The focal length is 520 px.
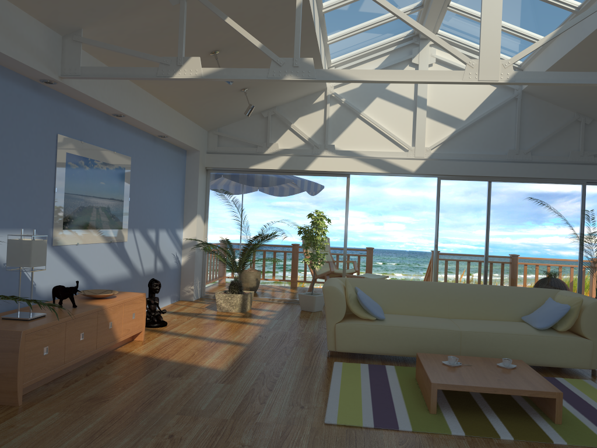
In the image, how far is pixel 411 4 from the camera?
6.52 meters

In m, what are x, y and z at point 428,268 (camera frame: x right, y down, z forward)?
(2.55, 0.86, 10.10)

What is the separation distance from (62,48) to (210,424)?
3006 mm

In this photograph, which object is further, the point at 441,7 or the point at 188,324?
the point at 441,7

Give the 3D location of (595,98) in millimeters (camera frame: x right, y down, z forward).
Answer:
(3820, -1616, 6648)

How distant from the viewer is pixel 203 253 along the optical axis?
797cm

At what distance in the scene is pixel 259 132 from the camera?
7.89 m

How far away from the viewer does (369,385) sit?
12.6 ft

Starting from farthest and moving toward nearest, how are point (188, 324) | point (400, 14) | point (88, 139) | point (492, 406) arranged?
point (188, 324) > point (88, 139) > point (400, 14) > point (492, 406)

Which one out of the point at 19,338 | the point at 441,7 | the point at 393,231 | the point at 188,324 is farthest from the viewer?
the point at 393,231

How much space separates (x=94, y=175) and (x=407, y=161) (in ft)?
14.5

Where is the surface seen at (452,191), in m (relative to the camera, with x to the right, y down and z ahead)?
(2.24, -0.47, 7.54)

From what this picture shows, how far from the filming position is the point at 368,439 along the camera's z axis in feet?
9.44

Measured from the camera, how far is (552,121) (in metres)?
7.42

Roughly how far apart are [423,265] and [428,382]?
10873mm

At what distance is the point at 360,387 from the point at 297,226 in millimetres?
4253

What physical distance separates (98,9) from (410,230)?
1136 centimetres

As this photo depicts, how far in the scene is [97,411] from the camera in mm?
3113

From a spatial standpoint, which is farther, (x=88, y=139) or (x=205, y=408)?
(x=88, y=139)

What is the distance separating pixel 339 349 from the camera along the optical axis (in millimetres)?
4576

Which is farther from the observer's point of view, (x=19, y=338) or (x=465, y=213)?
(x=465, y=213)

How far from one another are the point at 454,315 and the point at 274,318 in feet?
7.54

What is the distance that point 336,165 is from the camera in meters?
7.65
